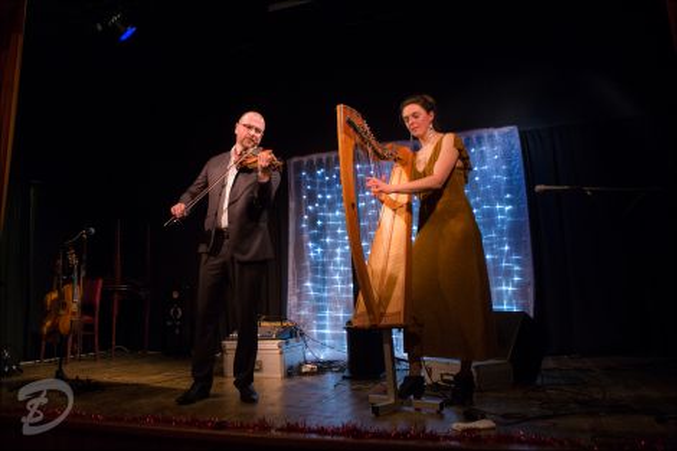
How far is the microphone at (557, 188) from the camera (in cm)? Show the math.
Edge pixels: (533, 188), (576, 188)
Physical span parallel to the image plane ~ 27.7 cm
Span in pixels = 576 - 533 = 43 px
Focal length ~ 470 px
Distance from the camera = focal length * physical span / span in pixels = 470 * 27.7 / 43 = 302.8 cm
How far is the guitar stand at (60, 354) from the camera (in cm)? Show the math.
Edge pixels: (60, 333), (60, 379)
Physical span parallel to the image plane ~ 34.7 cm
Span in pixels = 379 - 333 = 46 px
Distance from the camera = focal length * physical span / span in pixels = 470 * 34.7 / 46 = 354.5 cm
